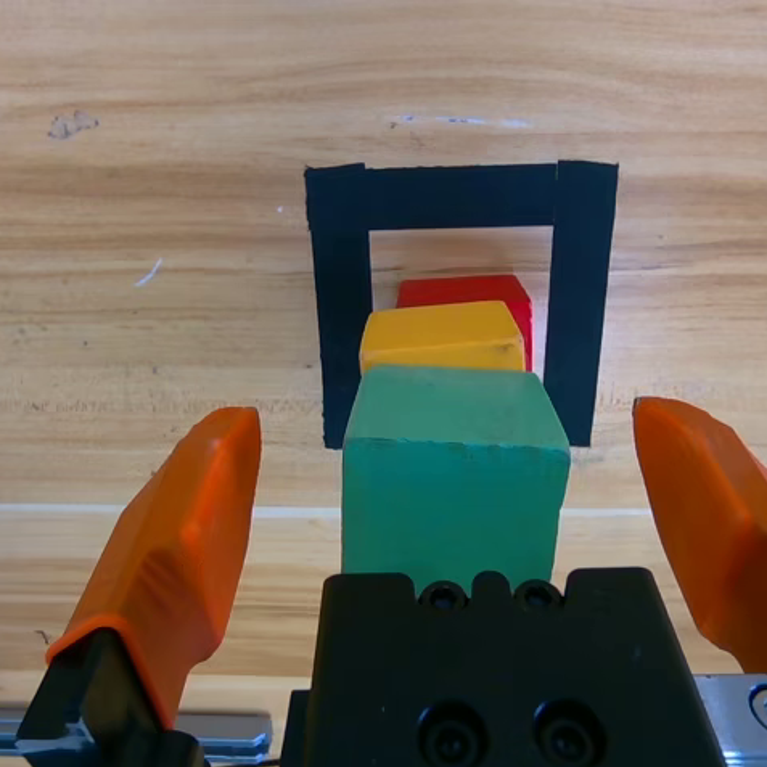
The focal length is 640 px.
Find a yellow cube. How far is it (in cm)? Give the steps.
Location: (442, 336)
Opposite edges: (361, 338), (521, 335)
Span in pixels = √((521 - 361)² + (338 - 335)²) = 160 px
True span ≈ 4.0 cm
Distance from the camera = focal length × true span / span in pixels = 640 × 4.0 / 160 = 16.0 cm
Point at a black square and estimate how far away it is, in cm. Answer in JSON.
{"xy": [459, 196], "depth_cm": 21.1}
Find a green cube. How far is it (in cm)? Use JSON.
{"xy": [454, 484], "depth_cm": 11.4}
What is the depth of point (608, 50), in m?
0.193
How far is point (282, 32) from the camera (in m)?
0.195
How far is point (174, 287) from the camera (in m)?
0.226
